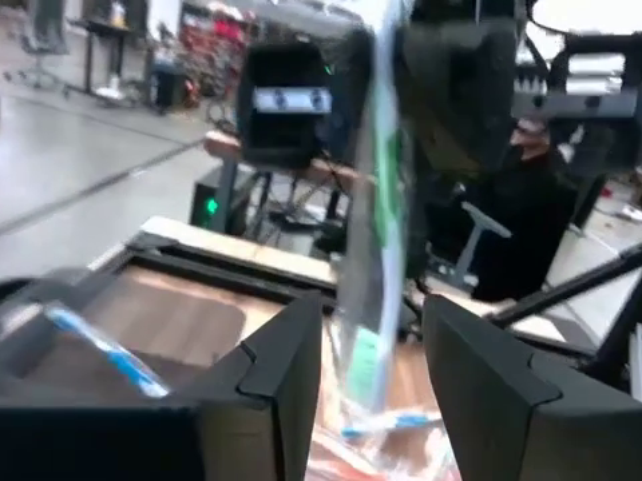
Is the blue-accented toothbrush near [59, 314] right of the gripper or left of it? Left
How far should the end effector advance along its axis to be level with the blue-accented toothbrush near [59, 314] in centimeters? No need to be exact. Spell it out. Twenty-seven centimetres
